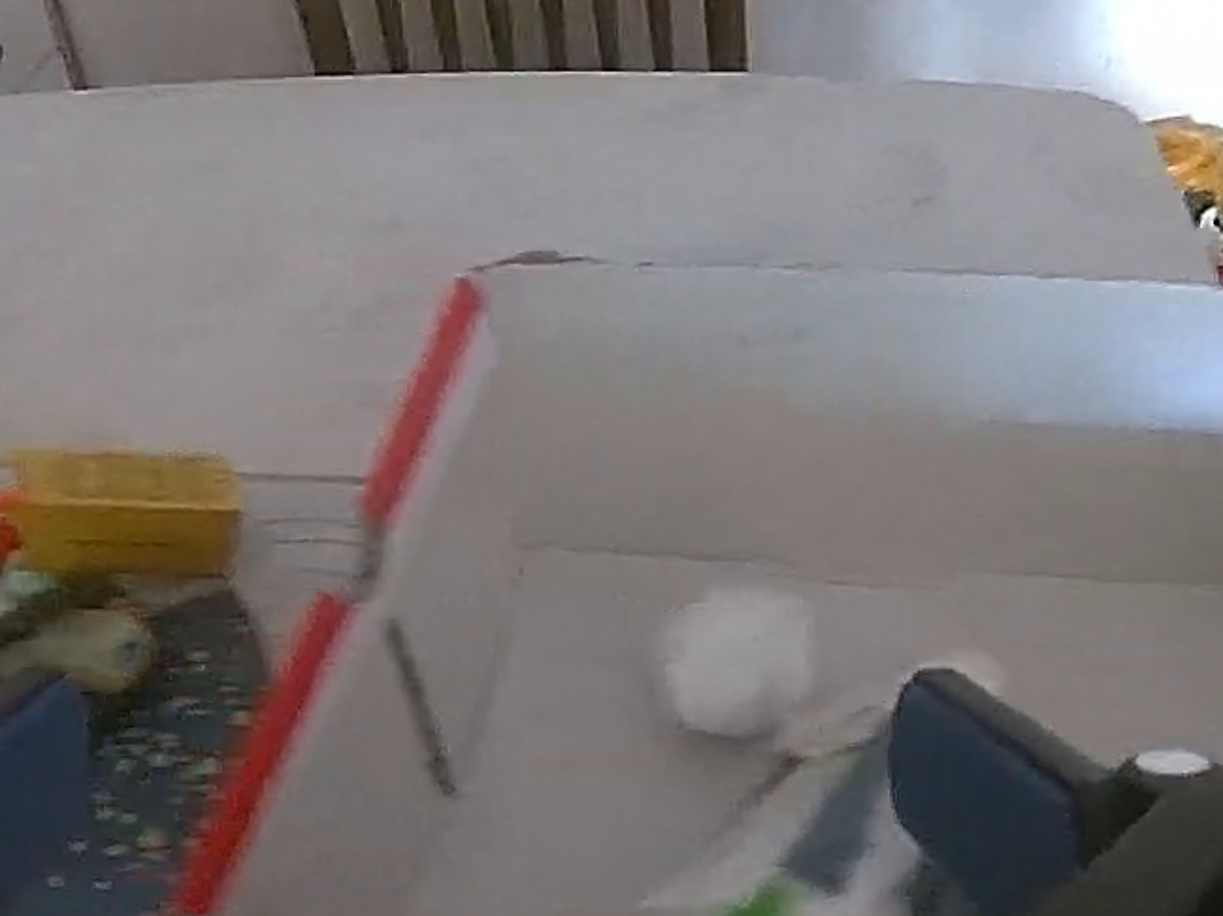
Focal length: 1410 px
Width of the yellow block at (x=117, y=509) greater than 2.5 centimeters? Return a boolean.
True
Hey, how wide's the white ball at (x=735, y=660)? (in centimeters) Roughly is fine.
4 centimeters.
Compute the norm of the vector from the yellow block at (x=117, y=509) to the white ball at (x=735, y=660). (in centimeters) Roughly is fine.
20 centimeters.
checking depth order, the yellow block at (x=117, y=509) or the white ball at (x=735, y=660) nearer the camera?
The white ball.
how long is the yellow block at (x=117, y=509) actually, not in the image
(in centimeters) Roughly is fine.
8 centimeters.
